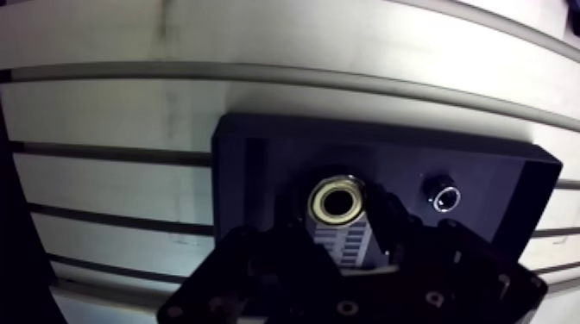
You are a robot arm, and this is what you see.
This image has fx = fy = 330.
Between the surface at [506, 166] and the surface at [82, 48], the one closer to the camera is the surface at [82, 48].
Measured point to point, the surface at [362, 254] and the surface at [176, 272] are 130 mm apart.
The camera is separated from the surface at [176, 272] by 221 mm.
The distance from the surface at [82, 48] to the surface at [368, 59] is 152 mm.
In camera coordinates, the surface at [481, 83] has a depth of 161 mm.
